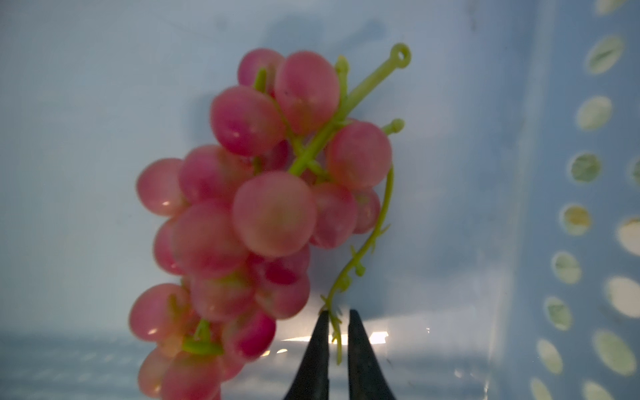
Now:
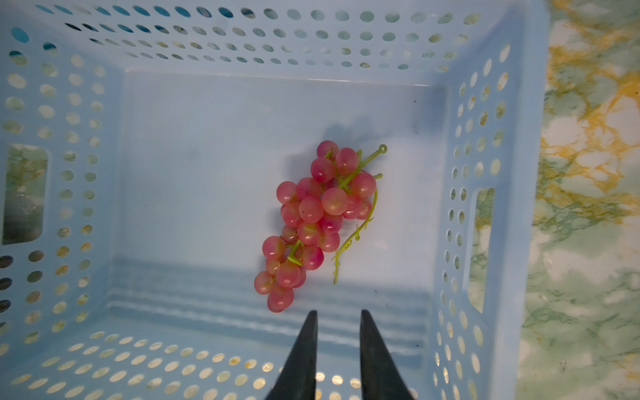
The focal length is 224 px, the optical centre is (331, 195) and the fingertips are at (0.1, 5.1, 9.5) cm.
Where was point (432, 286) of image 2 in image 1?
[499, 352]
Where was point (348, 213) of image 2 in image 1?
[328, 233]
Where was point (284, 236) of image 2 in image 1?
[189, 282]
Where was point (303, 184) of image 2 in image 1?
[199, 165]
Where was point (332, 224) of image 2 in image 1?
[284, 265]
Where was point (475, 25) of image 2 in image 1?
out of view
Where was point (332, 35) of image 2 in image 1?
out of view
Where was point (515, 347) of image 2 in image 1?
out of view
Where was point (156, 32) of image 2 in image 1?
out of view
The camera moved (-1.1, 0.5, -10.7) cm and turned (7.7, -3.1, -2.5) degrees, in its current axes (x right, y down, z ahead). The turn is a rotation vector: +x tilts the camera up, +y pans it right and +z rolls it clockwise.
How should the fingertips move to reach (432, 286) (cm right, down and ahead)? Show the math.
Match in image 1: (499, 352)
Lens distortion: small
With the camera's turn undone = (499, 352) rotated by (-7.7, 3.1, 2.5) degrees = (532, 420)
Parallax in y = 420 - 286 = 134 px
Pixels from centre = 420 - 195 = 225 px
Depth = (focal length * move down - pixels from centre * move ahead) / parallax = (224 * 0.5 - 225 * (-10.7)) / 134 = (112 - (-2407.5)) / 134 = 2519.5 / 134 = 18.8 cm
Right of the camera ~ 8.4 cm
Down from the camera ~ 7.1 cm
From the fingertips = (right, down, depth) - fingertips = (8.4, 7.1, 18.8) - (0.1, 5.1, 9.5) = (8.3, 2.0, 9.3) cm
Between the fingers? no
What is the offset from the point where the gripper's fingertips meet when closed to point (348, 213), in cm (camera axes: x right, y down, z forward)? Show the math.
Match in image 1: (328, 233)
Lens distortion: small
With the camera's turn undone = (328, 233) rotated by (-7.7, 3.1, 2.5) degrees = (338, 265)
Parallax in y = 265 - 213 = 52 px
Pixels from centre = 265 - 195 = 70 px
Depth = (focal length * move down - pixels from centre * move ahead) / parallax = (224 * 0.5 - 70 * (-10.7)) / 52 = (112 - (-749)) / 52 = 861 / 52 = 16.6 cm
Right of the camera = (x - centre x) * depth / focal length = (348 - 331) * 16.6 / 224 = 1.3 cm
Down from the camera = (y - centre y) * depth / focal length = (213 - 195) * 16.6 / 224 = 1.3 cm
From the fingertips = (right, down, depth) - fingertips = (1.3, 1.3, 16.6) - (0.1, 5.1, 9.5) = (1.2, -3.8, 7.1) cm
Between the fingers? no
